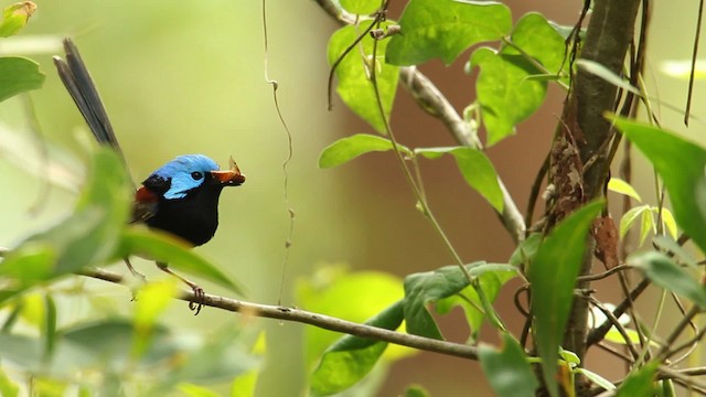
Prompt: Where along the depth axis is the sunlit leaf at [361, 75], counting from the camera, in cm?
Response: Around 45.7 centimeters.

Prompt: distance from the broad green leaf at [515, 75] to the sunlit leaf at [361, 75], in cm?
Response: Around 5.0 centimeters.

